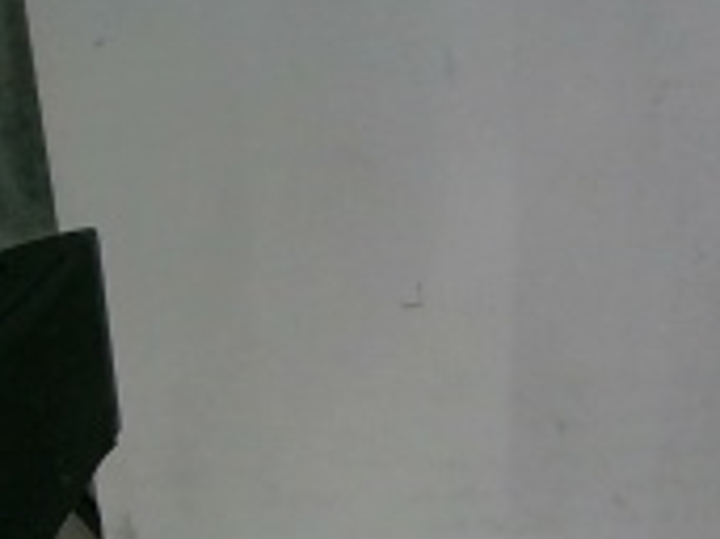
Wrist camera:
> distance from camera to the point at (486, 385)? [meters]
0.253 meters.
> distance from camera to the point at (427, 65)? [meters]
0.231 meters.
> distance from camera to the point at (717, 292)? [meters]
0.233 meters.
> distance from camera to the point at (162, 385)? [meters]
0.271 meters.
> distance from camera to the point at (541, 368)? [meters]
0.248 meters.
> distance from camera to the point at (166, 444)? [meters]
0.277 meters.
